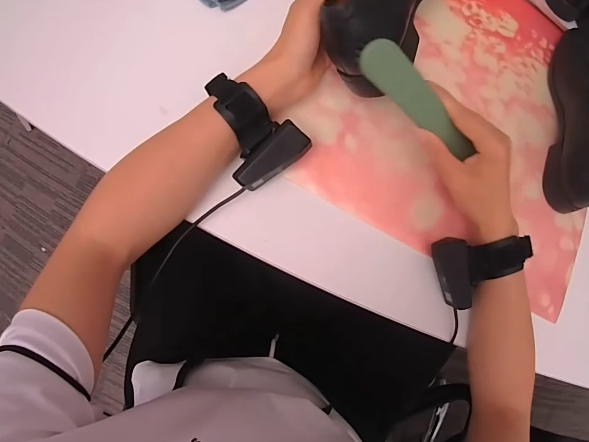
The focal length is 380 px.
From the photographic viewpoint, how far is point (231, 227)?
354 mm

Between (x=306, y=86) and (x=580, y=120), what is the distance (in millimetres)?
326

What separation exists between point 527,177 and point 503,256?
0.465ft

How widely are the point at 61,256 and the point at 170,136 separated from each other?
5.22 inches

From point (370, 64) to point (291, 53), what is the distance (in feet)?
0.242

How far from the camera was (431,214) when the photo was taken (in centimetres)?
37.0

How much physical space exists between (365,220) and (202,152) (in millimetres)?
165

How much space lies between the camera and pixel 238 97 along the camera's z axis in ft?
0.995

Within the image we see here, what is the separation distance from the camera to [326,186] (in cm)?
36.5

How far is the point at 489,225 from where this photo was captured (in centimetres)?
32.3

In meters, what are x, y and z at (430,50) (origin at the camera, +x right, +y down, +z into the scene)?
(0.162, -0.202, 0.402)

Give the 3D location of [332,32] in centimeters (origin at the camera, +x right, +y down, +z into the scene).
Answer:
(2.9, -15.1, 28.0)

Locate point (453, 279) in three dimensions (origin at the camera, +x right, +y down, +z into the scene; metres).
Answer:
(0.151, 0.060, 0.345)

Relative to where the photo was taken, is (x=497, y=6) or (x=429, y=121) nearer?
(x=429, y=121)

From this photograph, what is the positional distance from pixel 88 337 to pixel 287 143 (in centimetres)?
22.4

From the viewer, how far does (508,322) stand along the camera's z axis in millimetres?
318

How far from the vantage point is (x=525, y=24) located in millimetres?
432

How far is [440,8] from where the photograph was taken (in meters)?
0.409

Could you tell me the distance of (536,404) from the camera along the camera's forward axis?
102.2cm
